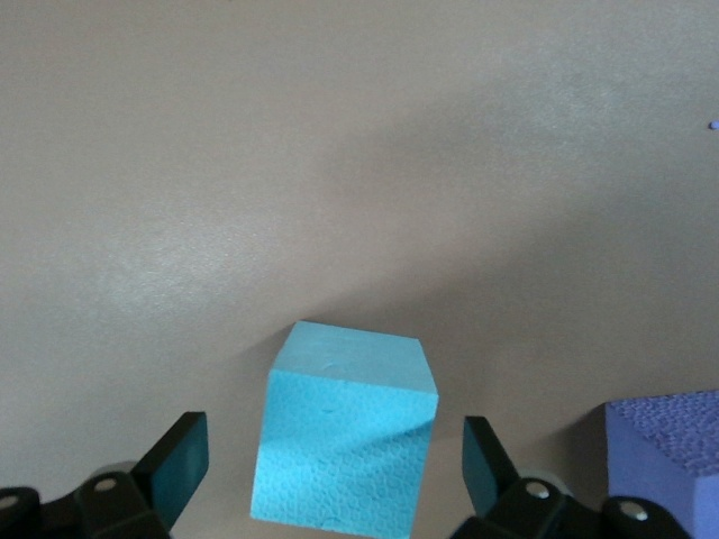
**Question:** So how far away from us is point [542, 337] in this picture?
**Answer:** 8.2 inches

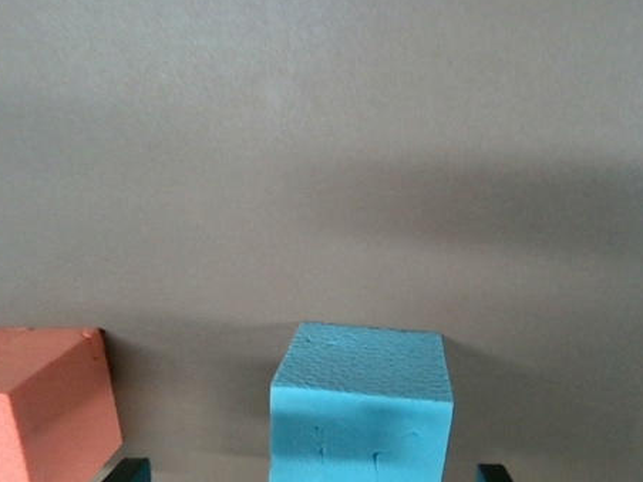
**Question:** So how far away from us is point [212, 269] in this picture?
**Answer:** 9.1 inches

